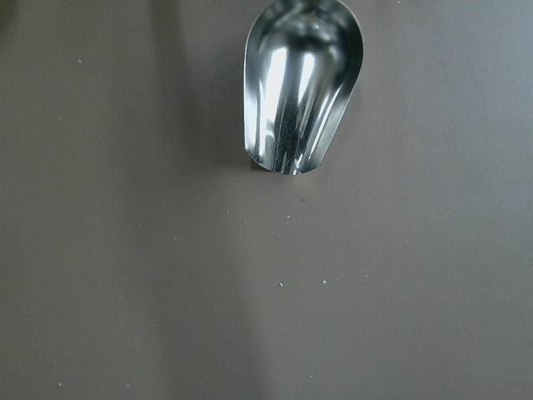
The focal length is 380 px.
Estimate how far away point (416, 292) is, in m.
0.348
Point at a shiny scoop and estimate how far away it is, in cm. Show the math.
Position in the image: (301, 82)
Endpoints: (243, 87), (354, 87)
Span in the image = 354 − 243 = 111 px
Physical span ≈ 9.3 cm
Depth = focal length × physical span / span in the image = 380 × 9.3 / 111 = 31.8 cm
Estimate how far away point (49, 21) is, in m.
0.364
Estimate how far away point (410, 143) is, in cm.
34.9
